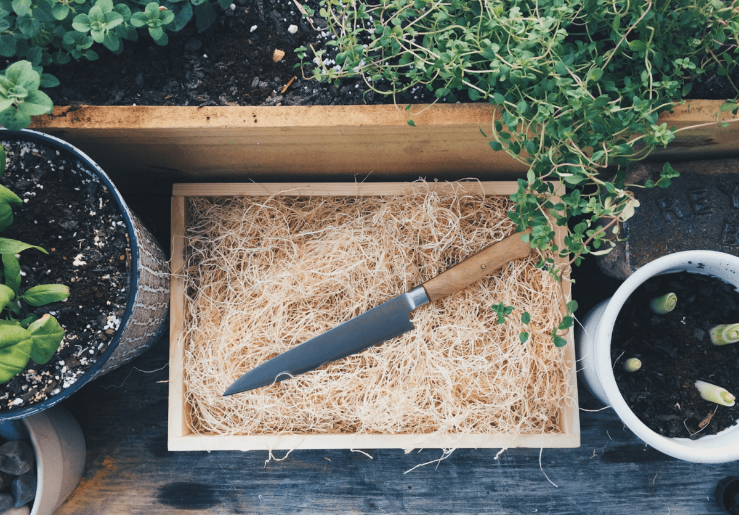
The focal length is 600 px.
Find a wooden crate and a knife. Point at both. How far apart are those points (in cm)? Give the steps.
Wooden crate: at (327, 440), depth ≈ 48.9 cm
Knife: at (380, 318), depth ≈ 49.3 cm
Offset across the image ≈ 10.8 cm
Depth offset = 49.3 − 48.9 = 0.4 cm
Total distance = √(offset across the image² + depth offset²) = √(10.8² + 0.4²) = 10.8 cm
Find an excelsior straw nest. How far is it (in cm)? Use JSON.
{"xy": [347, 277], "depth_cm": 50.9}
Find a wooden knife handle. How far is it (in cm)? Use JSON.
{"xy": [476, 266], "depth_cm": 48.9}
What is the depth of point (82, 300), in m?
0.43
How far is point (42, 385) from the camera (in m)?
0.43
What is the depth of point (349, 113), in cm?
43.5
